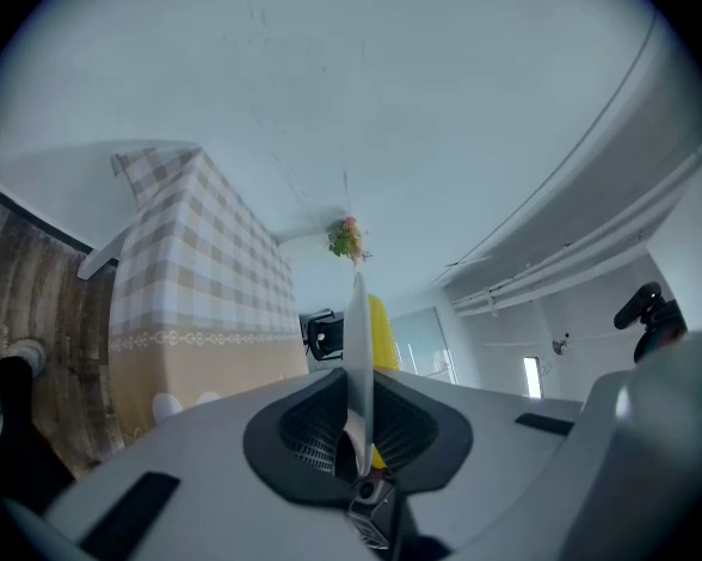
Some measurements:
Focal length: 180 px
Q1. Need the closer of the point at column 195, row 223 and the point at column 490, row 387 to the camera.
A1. The point at column 195, row 223 sits closer.

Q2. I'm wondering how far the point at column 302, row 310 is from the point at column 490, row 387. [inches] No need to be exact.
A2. It's about 127 inches.

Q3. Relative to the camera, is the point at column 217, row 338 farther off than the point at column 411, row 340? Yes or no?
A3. No.

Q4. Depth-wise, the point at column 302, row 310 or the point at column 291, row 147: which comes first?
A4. The point at column 291, row 147 is closer to the camera.

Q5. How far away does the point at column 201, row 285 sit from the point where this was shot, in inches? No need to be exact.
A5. That's 10 inches.

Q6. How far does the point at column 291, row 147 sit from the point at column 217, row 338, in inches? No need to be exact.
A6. Close to 18 inches.

